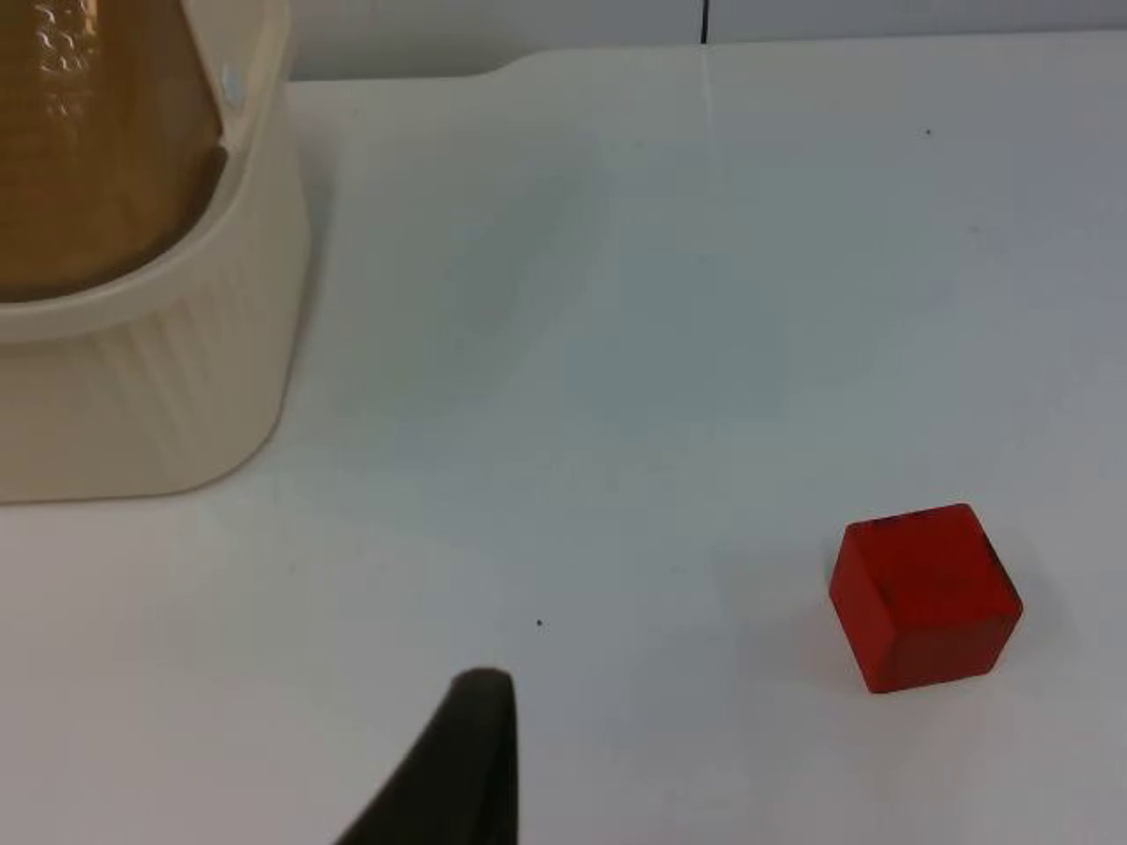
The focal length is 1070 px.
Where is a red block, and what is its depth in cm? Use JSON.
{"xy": [925, 597], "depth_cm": 37.2}
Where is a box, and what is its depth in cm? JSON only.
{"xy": [150, 377], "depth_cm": 42.1}
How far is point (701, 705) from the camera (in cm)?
40.3
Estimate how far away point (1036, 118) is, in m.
0.656
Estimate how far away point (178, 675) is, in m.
0.421
